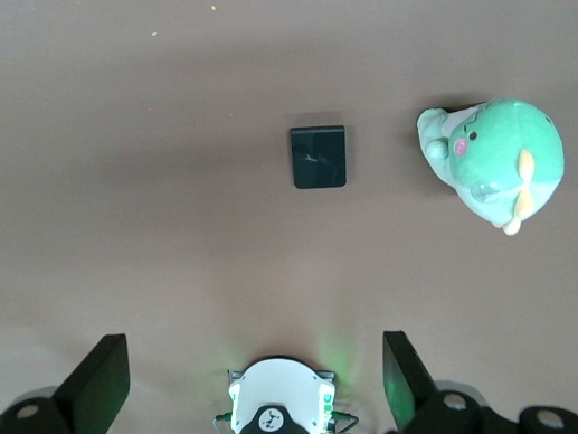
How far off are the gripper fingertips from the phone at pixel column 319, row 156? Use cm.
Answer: approximately 42.4 cm
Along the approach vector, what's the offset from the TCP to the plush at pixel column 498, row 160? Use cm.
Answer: approximately 23.8 cm
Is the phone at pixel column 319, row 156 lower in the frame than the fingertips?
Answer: no
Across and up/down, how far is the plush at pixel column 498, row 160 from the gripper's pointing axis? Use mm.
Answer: right 209 mm, then up 53 mm
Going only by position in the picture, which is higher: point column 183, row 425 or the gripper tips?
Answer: the gripper tips
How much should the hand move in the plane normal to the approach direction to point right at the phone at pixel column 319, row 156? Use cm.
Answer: right 6.1 cm, then up 4.7 cm
